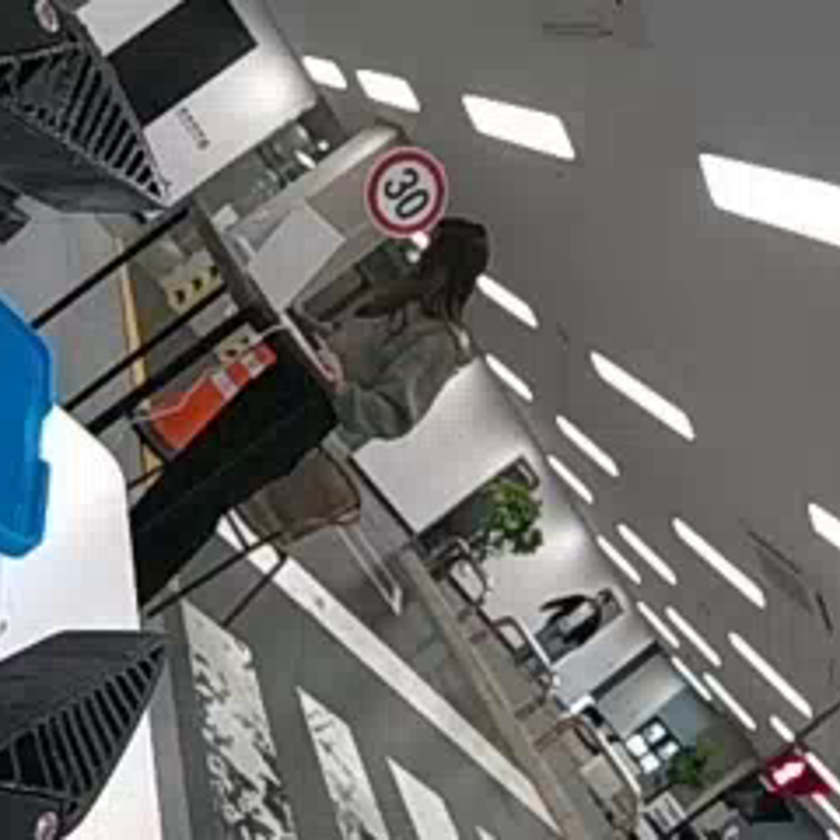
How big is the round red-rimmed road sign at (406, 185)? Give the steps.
Physical size ≈ 43.1 cm
Endpoints: (406, 148), (406, 236)
Size in the image = 236 - 148 = 88 px
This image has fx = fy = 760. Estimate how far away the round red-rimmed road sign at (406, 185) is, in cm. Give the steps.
Depth = focal length · physical size / size in the image = 760 · 43.1 / 88 = 372.2 cm
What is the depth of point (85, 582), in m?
0.63
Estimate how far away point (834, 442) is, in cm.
367.8
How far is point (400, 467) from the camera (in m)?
7.46
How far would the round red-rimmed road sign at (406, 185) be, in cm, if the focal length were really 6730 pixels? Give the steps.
Depth = focal length · physical size / size in the image = 6730 · 43.1 / 88 = 3296.2 cm
